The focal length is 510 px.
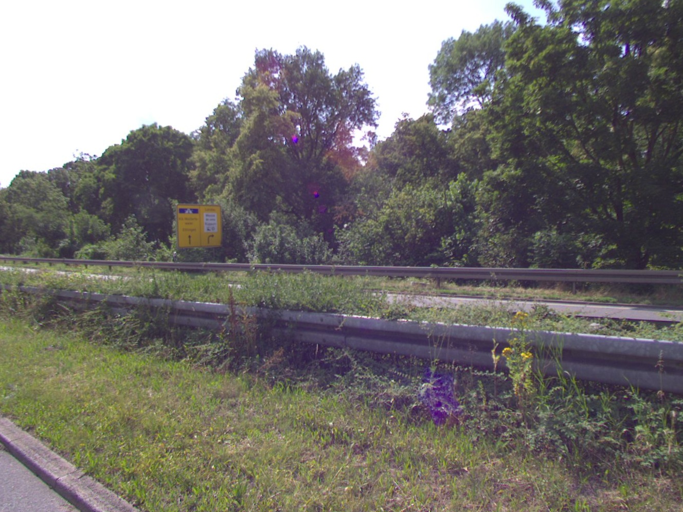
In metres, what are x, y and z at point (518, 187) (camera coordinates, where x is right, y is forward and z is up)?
(5.80, 16.89, 2.18)

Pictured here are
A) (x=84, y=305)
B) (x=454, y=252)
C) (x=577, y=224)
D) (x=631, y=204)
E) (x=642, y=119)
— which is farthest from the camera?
(x=454, y=252)

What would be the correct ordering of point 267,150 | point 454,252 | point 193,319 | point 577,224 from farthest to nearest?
point 267,150 > point 454,252 > point 577,224 > point 193,319

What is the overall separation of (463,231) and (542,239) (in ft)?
13.4

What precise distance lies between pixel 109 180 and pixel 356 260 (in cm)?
5100

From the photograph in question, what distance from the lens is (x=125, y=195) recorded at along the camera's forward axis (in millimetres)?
62401

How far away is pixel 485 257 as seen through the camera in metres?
18.4

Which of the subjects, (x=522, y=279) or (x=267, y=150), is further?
(x=267, y=150)

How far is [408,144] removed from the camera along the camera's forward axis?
44.8 m

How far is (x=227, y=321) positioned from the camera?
5693mm

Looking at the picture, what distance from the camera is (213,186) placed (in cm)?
5016

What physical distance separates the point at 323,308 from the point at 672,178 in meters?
14.0

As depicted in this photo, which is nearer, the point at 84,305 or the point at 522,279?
the point at 84,305

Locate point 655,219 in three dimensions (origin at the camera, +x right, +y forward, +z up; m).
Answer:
(9.17, 15.09, 1.03)

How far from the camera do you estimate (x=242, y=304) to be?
15.8ft

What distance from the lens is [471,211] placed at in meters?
21.5

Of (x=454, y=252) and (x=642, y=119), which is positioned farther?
(x=454, y=252)

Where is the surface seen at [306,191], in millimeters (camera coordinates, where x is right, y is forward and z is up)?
(-2642, 38772, 4743)

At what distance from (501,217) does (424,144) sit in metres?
28.1

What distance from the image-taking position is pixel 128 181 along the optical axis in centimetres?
6365

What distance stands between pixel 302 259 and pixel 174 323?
61.3 ft

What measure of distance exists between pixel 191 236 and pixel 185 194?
4590 centimetres

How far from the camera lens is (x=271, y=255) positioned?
83.5ft
